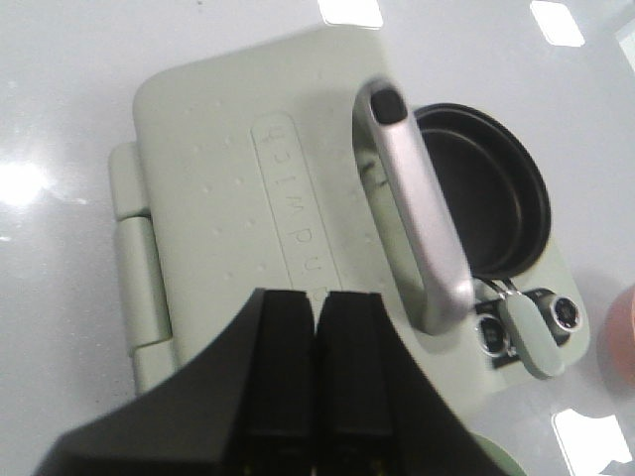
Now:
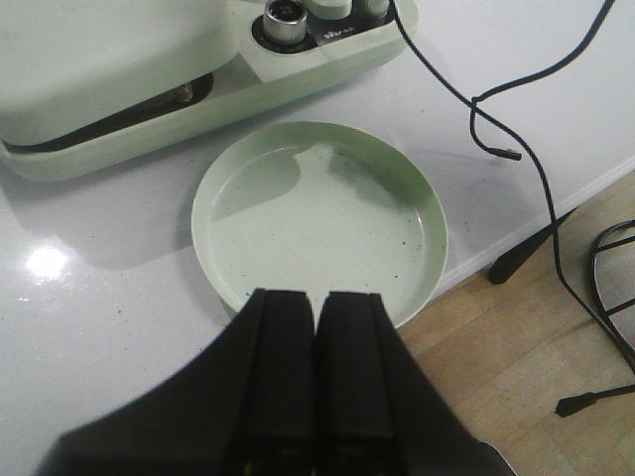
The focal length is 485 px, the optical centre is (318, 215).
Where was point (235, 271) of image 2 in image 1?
out of view
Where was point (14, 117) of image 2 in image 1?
out of view
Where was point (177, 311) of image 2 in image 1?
out of view
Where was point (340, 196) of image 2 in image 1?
out of view
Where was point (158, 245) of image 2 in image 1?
out of view
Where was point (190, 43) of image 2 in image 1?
hidden
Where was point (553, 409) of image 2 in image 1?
out of view
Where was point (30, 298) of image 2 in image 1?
out of view
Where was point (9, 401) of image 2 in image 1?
out of view
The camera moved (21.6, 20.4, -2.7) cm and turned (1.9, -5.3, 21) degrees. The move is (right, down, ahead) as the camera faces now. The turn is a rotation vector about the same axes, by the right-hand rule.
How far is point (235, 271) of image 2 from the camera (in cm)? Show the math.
Match in image 1: out of view, so can't triangulate
Estimated depth ≈ 33.6 cm
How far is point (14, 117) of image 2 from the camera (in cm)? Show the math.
Match in image 1: out of view, so can't triangulate
Estimated depth ≈ 27.4 cm
